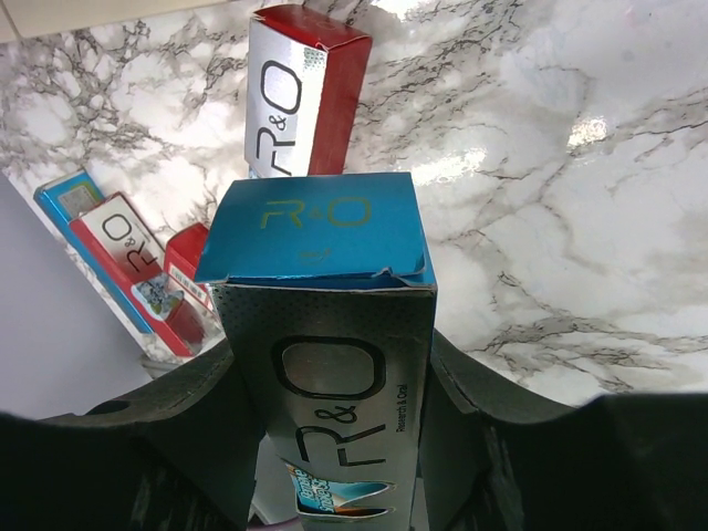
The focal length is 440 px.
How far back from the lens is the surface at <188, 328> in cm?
48.1 centimetres

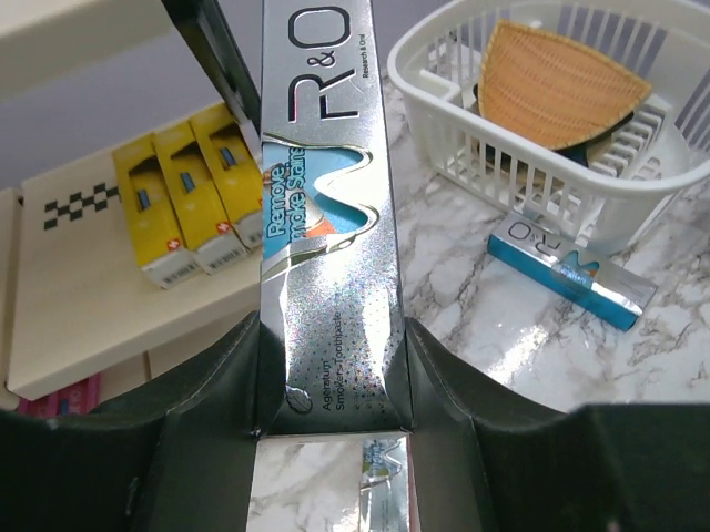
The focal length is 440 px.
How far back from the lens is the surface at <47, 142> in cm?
54.7 centimetres

